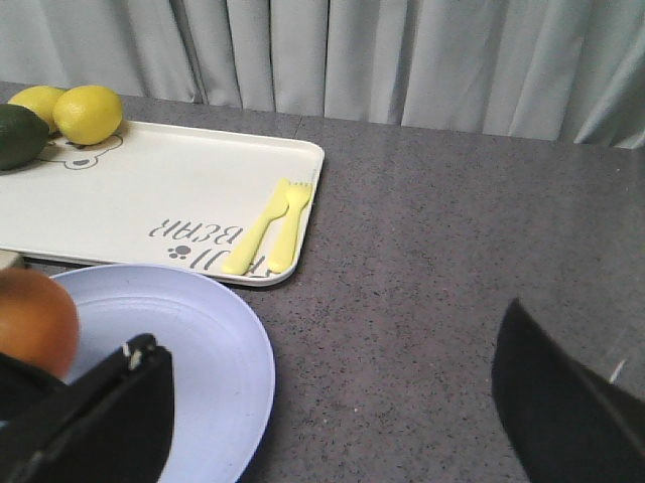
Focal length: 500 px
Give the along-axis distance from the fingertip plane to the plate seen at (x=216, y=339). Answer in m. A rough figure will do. 0.21 metres
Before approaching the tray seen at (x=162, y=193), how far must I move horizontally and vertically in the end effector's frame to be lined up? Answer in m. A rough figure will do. left 0.17 metres / down 0.08 metres
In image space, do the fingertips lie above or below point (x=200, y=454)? above
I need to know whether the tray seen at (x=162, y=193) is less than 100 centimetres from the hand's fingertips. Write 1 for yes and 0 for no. 1
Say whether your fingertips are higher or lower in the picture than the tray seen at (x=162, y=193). lower
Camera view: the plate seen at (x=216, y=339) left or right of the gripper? left
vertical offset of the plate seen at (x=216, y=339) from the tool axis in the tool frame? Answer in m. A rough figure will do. down 0.13 metres
